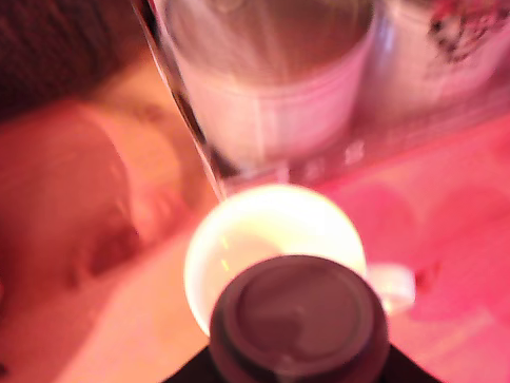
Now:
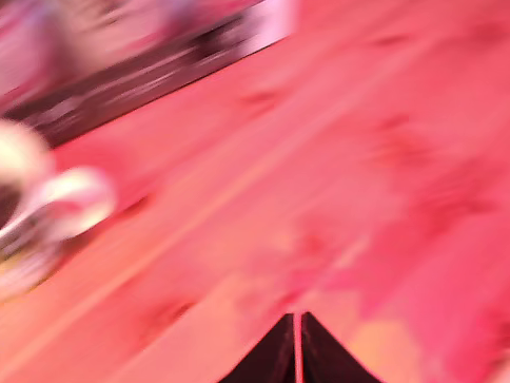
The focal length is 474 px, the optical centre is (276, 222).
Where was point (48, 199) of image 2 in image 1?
hidden
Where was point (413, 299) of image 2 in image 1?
out of view
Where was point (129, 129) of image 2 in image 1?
[411, 176]
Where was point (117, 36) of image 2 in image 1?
[457, 78]
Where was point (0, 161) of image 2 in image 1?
[299, 228]
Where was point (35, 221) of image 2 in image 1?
hidden
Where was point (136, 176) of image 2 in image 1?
[415, 243]
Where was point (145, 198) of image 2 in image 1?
[424, 276]
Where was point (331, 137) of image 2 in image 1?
out of view
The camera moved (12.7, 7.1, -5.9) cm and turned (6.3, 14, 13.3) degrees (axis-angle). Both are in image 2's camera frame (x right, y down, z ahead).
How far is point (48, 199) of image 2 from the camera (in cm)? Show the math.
Match in image 1: hidden, so can't triangulate
Depth ~ 27.9 cm
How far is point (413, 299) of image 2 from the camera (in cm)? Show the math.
Match in image 1: out of view, so can't triangulate
Depth ~ 34.9 cm
